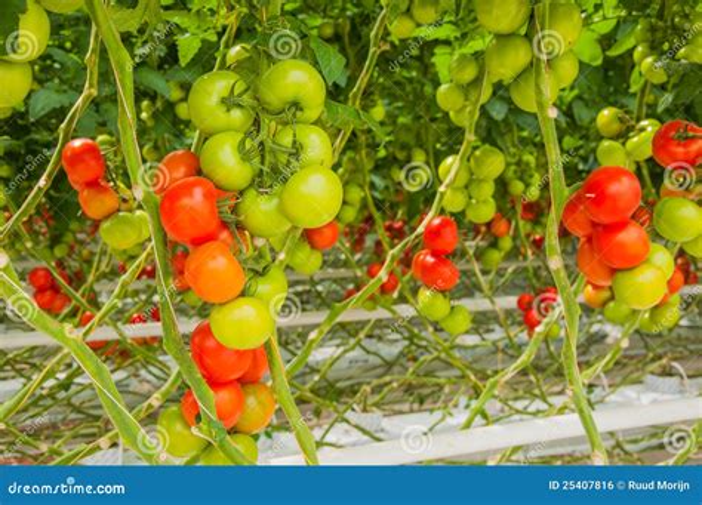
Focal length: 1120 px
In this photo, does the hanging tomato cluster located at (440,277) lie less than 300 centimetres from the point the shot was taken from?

yep

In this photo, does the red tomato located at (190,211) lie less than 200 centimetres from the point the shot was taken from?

yep

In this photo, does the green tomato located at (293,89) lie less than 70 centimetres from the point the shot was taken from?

nope

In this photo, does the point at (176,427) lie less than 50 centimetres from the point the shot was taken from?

nope

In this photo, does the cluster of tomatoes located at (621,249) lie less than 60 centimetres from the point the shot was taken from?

nope

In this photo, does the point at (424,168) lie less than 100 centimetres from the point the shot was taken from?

nope

